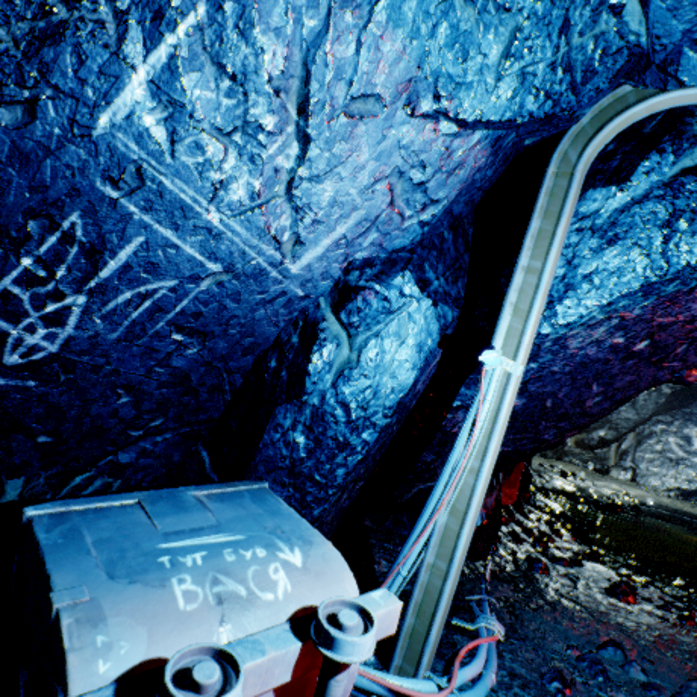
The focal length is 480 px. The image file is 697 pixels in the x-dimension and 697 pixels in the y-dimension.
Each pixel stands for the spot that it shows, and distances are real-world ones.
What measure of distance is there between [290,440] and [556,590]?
3.69m

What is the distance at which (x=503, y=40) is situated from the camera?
229 cm

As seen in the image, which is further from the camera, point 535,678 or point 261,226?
point 535,678

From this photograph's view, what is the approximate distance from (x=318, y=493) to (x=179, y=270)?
5.59ft

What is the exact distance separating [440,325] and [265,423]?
4.31ft

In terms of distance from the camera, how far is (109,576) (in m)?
2.07

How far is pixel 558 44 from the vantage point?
233 cm

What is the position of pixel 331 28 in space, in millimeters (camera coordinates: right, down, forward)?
(-74, -1385, 2024)

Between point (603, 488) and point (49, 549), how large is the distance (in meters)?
14.8

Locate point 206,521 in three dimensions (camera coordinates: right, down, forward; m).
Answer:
(-0.75, 0.91, 2.63)

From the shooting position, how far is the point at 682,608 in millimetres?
5407

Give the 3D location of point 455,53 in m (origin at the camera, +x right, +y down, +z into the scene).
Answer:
(0.52, -1.45, 2.30)

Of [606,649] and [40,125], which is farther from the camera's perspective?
[606,649]

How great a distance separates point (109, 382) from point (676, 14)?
3.51m

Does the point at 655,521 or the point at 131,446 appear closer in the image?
the point at 131,446

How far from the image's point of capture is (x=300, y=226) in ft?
8.73

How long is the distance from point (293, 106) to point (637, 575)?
7.43 metres

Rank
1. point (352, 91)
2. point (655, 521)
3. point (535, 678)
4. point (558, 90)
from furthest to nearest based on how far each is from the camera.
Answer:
point (655, 521), point (535, 678), point (558, 90), point (352, 91)

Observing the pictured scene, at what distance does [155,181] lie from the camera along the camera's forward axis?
2188 mm

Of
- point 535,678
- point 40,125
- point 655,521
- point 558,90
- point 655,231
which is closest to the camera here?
point 40,125

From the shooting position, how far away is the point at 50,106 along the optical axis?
185cm

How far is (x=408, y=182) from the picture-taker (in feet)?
9.08

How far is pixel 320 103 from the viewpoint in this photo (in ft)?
7.34
